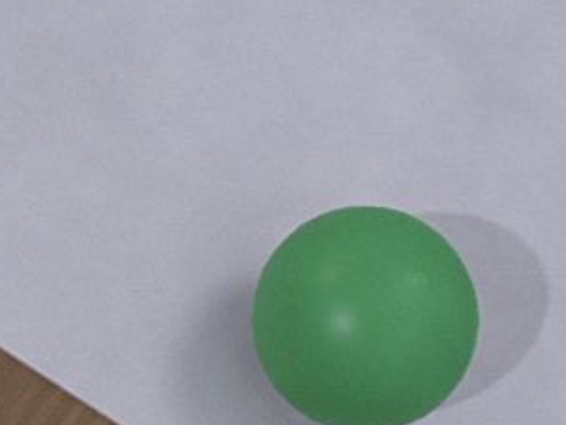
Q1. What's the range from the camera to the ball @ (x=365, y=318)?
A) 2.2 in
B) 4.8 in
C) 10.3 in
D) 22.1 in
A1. C

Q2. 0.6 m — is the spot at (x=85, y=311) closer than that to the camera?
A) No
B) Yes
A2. B

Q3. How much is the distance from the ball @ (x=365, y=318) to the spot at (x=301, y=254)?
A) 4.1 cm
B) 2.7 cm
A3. B

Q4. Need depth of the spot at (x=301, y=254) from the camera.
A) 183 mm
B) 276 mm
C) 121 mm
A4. B

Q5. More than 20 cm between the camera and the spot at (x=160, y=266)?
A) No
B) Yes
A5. B

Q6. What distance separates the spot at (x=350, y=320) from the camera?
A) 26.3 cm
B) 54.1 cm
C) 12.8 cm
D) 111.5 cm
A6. A

